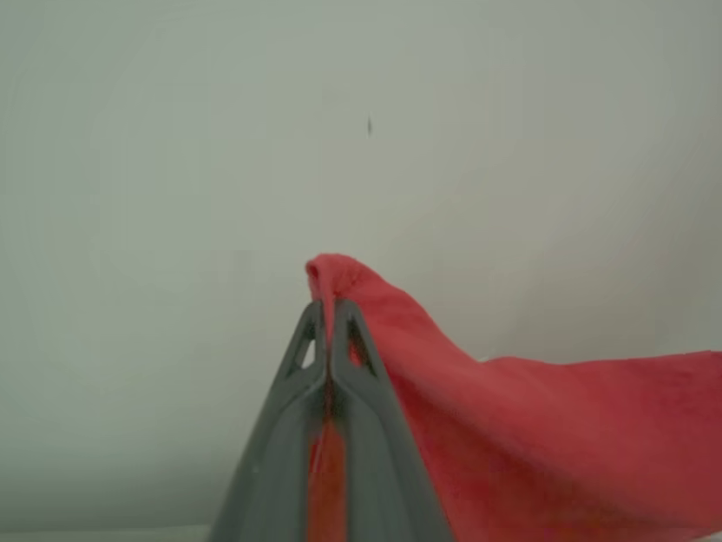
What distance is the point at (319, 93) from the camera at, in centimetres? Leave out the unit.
26.7
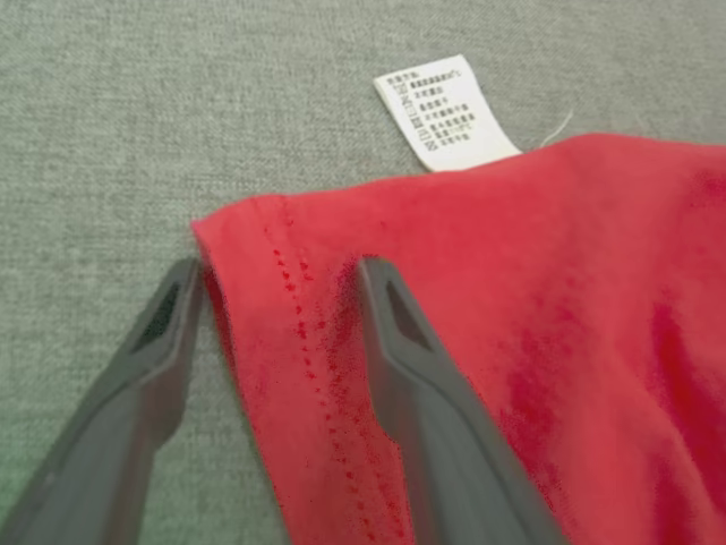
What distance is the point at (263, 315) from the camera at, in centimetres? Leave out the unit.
9.9
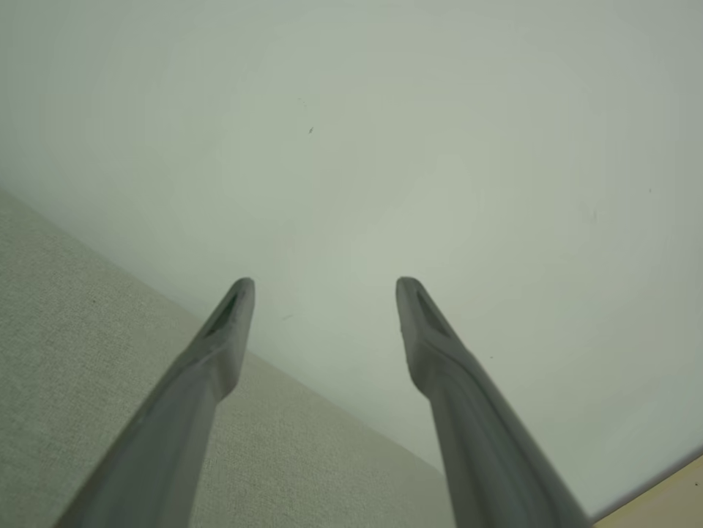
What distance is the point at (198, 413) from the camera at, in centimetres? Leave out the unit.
6.8
